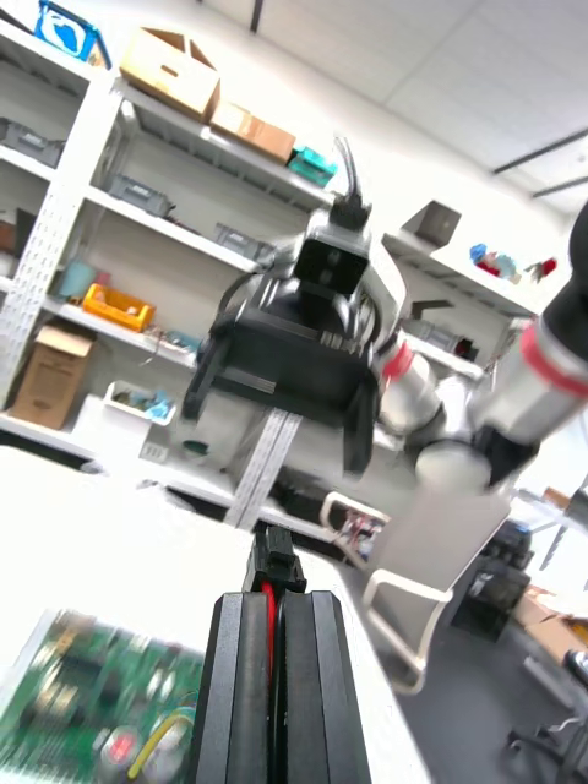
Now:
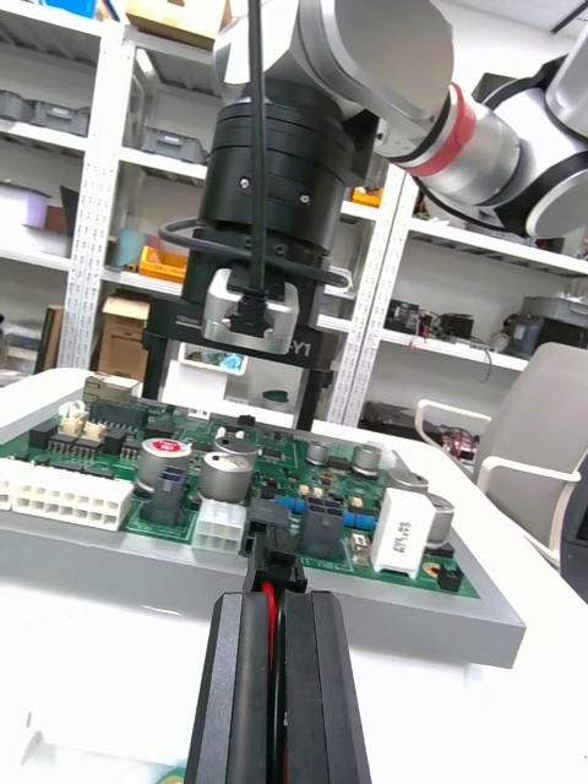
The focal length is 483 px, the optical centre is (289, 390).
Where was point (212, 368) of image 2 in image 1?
[137, 413]
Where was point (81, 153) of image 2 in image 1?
[46, 182]
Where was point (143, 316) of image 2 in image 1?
[77, 352]
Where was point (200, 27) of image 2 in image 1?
[188, 99]
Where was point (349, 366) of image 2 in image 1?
[271, 434]
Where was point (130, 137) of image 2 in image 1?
[99, 173]
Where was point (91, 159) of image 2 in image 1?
[55, 191]
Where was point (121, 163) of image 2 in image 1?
[85, 200]
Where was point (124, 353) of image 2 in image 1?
[49, 383]
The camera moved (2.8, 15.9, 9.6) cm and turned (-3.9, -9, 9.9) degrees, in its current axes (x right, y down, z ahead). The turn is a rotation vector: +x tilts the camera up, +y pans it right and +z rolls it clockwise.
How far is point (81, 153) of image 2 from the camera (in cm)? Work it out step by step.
Match in image 1: (46, 182)
Lens distortion: small
With the camera's turn undone = (46, 182) rotated by (3.9, 9, -9.9) degrees = (97, 195)
Disparity in y = 195 − 153 = 42 px
Pixels from centre = 195 − 390 = -195 px
Depth = (focal length × move down − pixels from centre × move ahead) / disparity = (483 × 15.9 − (-195) × 9.6) / 42 = (7679.7 − (-1872)) / 42 = 9551.7 / 42 = 227.4 cm
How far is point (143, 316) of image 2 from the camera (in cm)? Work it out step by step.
Match in image 1: (77, 352)
Lens distortion: small
With the camera's turn undone = (77, 352) rotated by (3.9, 9, -9.9) degrees = (155, 351)
Disparity in y = 351 − 316 = 35 px
Pixels from centre = 351 − 390 = -39 px
Depth = (focal length × move down − pixels from centre × move ahead) / disparity = (483 × 15.9 − (-39) × 9.6) / 35 = (7679.7 − (-374.4)) / 35 = 8054.1 / 35 = 230.1 cm
